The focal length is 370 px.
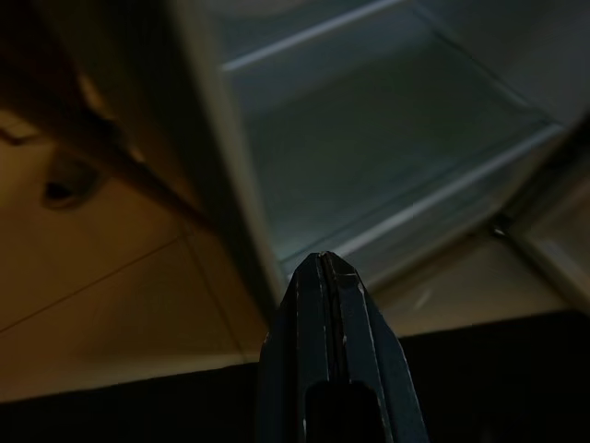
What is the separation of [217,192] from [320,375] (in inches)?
7.25

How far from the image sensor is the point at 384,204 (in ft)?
1.62

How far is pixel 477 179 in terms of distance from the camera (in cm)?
49.6

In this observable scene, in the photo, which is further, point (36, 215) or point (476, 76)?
point (36, 215)

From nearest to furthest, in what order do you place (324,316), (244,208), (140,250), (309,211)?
(324,316) < (244,208) < (309,211) < (140,250)

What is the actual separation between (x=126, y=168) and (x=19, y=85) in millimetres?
169

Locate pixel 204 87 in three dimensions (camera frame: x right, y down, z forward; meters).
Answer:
(-0.040, -0.060, 0.166)

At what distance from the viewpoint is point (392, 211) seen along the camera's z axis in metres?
0.48

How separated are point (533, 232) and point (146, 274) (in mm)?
763

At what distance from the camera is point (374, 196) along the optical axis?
0.51 meters

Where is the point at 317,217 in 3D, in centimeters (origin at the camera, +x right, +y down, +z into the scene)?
(2.9, -0.8, 49.9)

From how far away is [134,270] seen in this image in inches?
31.44

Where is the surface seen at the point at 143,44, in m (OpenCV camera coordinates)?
(-0.059, -0.070, 0.145)

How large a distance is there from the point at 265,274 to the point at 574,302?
0.62 meters

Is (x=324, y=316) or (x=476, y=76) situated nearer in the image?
(x=324, y=316)

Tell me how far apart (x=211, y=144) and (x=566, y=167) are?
57.7 centimetres

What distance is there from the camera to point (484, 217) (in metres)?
0.72

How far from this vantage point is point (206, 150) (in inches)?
7.99

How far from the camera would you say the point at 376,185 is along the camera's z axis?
51.7cm

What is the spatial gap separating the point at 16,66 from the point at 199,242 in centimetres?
47.2

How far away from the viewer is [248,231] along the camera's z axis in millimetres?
289

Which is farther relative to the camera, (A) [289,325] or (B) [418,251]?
(B) [418,251]

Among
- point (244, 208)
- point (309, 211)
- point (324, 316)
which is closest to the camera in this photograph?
point (324, 316)
